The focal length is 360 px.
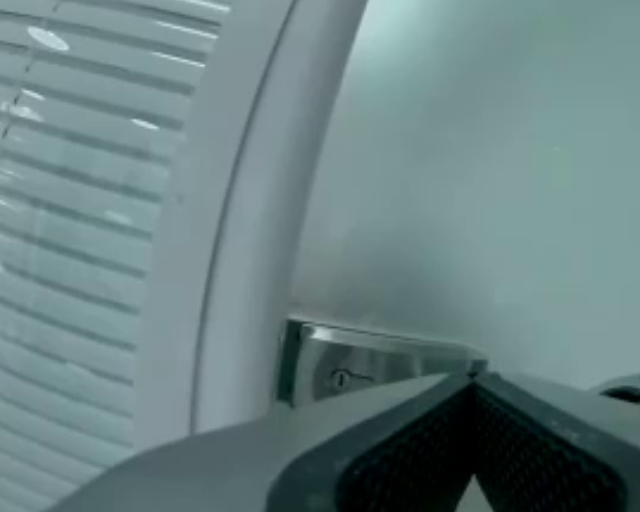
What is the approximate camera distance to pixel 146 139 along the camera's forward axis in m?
0.209

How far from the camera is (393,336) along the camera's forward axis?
0.259 meters

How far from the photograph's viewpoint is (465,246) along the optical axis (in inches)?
9.75

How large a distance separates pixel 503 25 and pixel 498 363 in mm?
283

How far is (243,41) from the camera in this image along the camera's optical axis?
0.660 feet

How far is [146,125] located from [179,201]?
49 millimetres

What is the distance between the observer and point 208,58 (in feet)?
0.666

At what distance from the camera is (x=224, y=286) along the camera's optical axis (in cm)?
21.4

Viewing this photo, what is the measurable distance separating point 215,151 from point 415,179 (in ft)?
0.431

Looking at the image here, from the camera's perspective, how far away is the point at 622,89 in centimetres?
22.8

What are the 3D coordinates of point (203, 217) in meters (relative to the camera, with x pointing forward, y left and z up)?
(0.211, 0.066, 0.020)

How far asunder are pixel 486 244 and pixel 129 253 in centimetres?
23.4

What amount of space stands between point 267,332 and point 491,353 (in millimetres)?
167

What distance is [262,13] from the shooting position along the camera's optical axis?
0.653 feet

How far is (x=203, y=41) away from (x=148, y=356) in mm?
184

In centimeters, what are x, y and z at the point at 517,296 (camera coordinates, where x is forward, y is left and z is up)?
(25.1, -14.9, -3.6)

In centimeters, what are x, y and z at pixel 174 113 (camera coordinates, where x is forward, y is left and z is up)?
(20.7, 8.7, 7.8)

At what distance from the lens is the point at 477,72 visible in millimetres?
235
